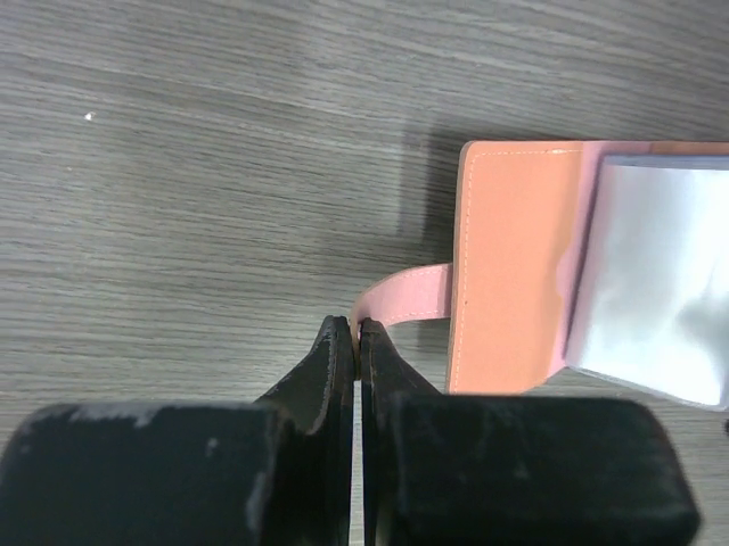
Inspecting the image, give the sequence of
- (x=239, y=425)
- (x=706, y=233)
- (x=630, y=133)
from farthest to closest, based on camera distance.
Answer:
(x=630, y=133), (x=706, y=233), (x=239, y=425)

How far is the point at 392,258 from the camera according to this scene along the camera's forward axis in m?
0.18

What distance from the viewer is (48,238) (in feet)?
0.49

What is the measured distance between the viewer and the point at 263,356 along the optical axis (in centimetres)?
18.2

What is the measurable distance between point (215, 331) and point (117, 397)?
1.86 inches

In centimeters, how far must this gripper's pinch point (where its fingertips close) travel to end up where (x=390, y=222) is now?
4.8

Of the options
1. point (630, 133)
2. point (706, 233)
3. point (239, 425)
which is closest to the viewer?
point (239, 425)

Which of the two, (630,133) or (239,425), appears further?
(630,133)

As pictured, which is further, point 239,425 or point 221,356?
point 221,356

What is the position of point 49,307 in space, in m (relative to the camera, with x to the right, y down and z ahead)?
(-0.113, 0.012, 0.158)

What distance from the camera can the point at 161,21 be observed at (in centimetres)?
13.6

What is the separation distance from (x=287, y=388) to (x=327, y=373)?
1.1 centimetres

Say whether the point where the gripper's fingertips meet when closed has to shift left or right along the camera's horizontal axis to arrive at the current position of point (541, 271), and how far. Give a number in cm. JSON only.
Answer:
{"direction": "right", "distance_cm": 7.4}

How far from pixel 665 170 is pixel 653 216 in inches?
0.69

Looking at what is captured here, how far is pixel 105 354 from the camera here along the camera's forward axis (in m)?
0.17

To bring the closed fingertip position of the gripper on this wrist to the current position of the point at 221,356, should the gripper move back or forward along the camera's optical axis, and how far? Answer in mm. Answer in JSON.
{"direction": "forward", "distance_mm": 29}

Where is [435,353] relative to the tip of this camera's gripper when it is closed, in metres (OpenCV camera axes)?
(0.034, 0.016, 0.049)

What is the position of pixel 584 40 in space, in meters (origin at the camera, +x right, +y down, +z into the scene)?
(0.082, -0.088, 0.165)

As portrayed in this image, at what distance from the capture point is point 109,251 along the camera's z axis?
0.16 m

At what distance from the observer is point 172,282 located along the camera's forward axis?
0.16 metres

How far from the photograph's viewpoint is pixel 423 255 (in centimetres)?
18.1

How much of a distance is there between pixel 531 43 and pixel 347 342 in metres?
0.13

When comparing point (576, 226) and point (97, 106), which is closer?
point (97, 106)

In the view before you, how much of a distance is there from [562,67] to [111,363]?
205 mm

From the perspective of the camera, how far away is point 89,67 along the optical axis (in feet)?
0.45

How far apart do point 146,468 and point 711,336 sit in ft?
0.67

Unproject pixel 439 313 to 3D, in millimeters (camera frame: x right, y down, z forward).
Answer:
(27, 14, 167)
